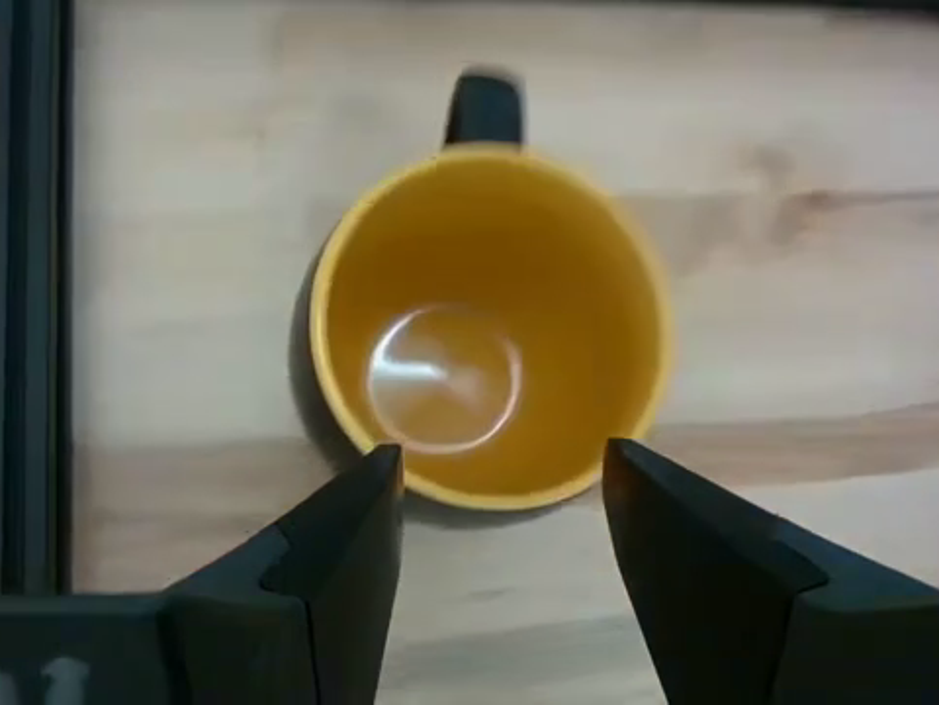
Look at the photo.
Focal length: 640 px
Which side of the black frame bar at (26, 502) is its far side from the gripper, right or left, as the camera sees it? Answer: left
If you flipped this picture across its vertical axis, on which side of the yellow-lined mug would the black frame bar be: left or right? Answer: right
